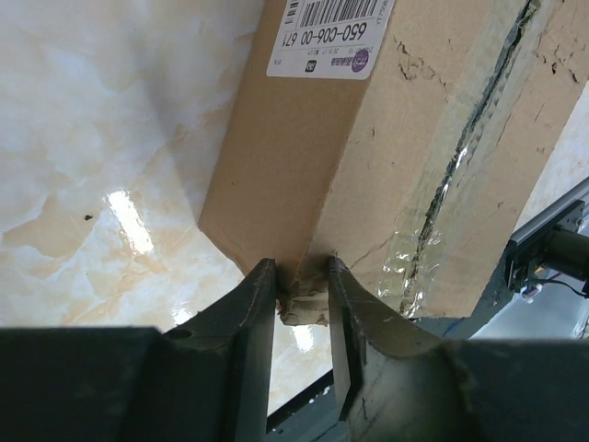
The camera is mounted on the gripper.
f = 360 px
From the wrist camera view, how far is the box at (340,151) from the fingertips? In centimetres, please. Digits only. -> 5
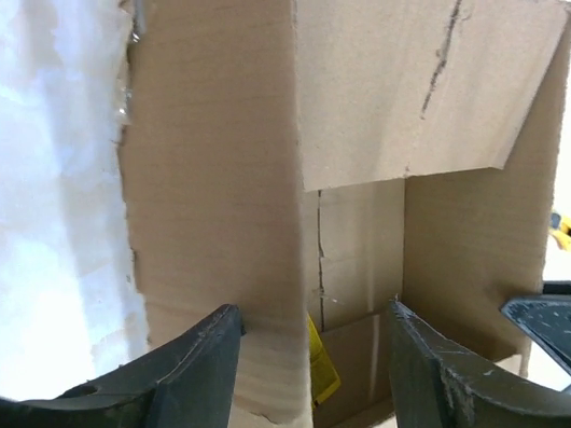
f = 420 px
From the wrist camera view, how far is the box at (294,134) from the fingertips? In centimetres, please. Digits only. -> 6
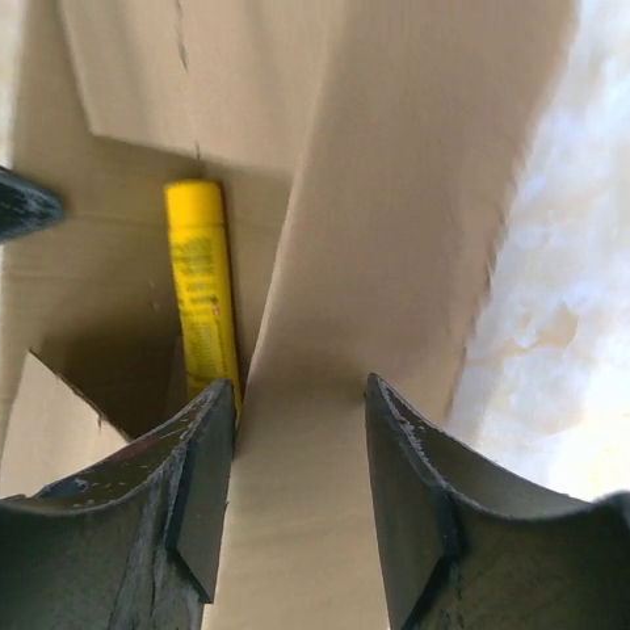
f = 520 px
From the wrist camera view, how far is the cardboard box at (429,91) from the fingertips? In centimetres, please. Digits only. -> 9
